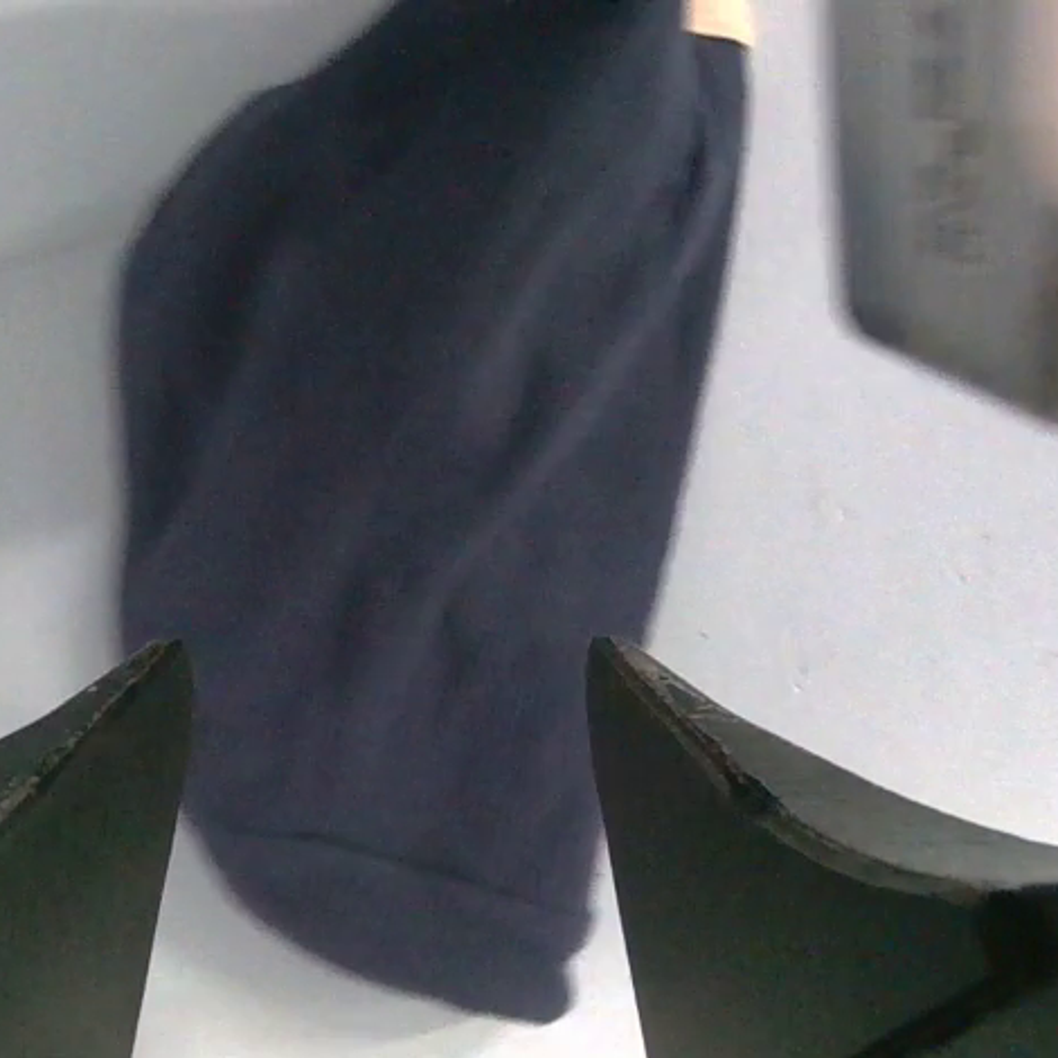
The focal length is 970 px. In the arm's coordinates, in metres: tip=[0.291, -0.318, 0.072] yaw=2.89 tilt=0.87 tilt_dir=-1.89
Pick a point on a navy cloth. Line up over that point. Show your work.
Navy cloth: pixel (426, 264)
Spot straight below the gripper: (366, 628)
Offset right in the picture ~ 0.012 m
Offset up in the picture ~ 0.073 m
Picture right, in the arm's axes = (cos(yaw), sin(yaw)) = (cos(2.89), sin(2.89)) = (-0.969, 0.249)
Picture up, in the arm's axes = (-sin(yaw), cos(yaw)) = (-0.249, -0.969)
Move = offset right * picture right + offset up * picture up = 0.012 * (-0.969, 0.249) + 0.073 * (-0.249, -0.969) = (-0.030, -0.068) m
Goal = tip + move = (0.291, -0.318) + (-0.030, -0.068) = (0.261, -0.386) m
Distance to move = sqrt((-0.030)**2 + (-0.068)**2) = 0.074 m
Lined up before the move (within 0.02 m)? 0.074 >= 0.02, so no
